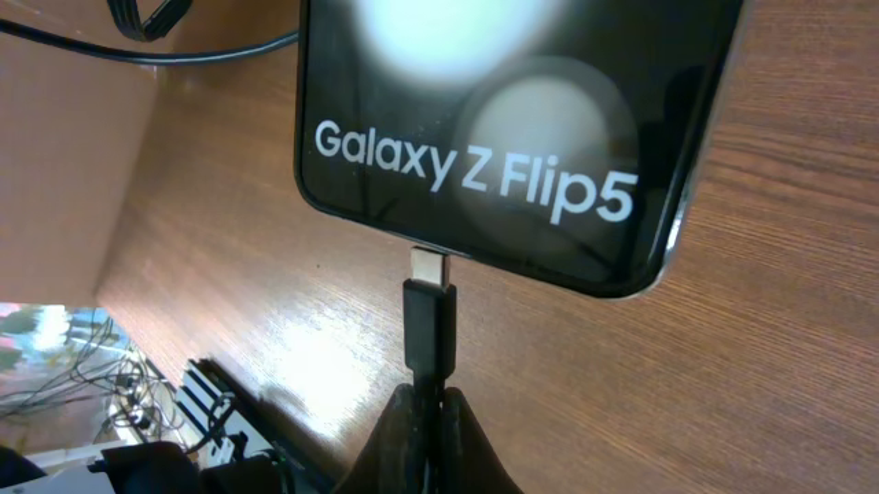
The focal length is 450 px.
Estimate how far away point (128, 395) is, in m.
2.09
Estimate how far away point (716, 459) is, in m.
0.25
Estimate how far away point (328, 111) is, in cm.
7.9
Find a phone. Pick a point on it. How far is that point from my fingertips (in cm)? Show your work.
Where the fingertips would meet: pixel (434, 409), depth ~ 9.5 cm
Phone: pixel (504, 115), depth ~ 6.7 cm
Ahead = object depth - fingertip depth = 6.7 - 9.5 = -2.8 cm
Right of the fingertips ~ 1.1 cm
Down from the fingertips ~ -5.4 cm
Straight-line distance = sqrt(ahead**2 + right**2 + down**2) = sqrt((-2.8)**2 + 1.1**2 + (-5.4)**2) = 6.2 cm
